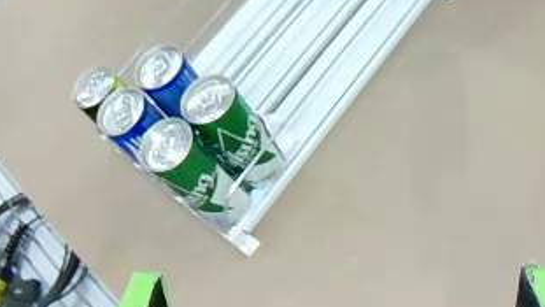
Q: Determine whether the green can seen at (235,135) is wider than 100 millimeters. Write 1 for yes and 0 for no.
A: 0
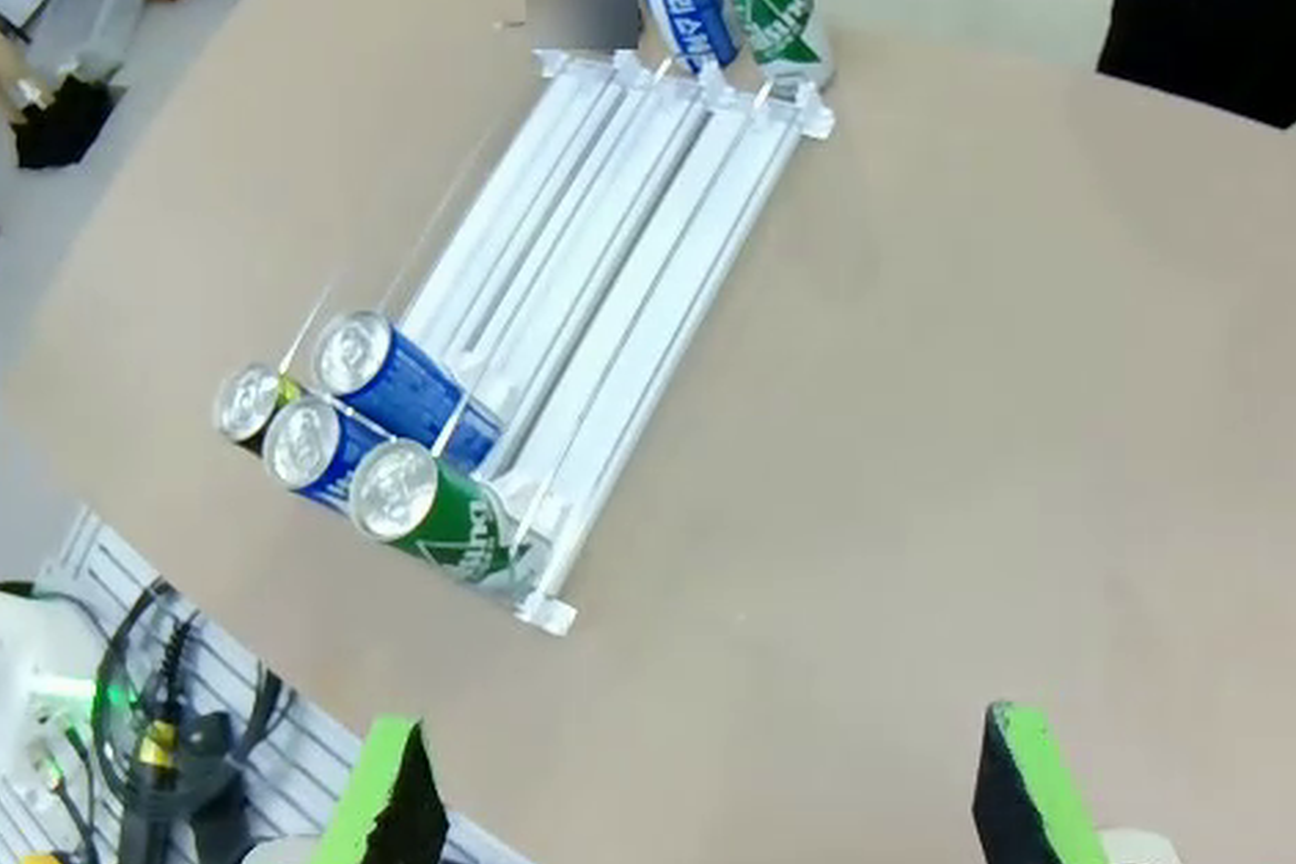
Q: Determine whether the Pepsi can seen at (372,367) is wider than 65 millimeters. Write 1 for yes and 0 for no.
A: 0
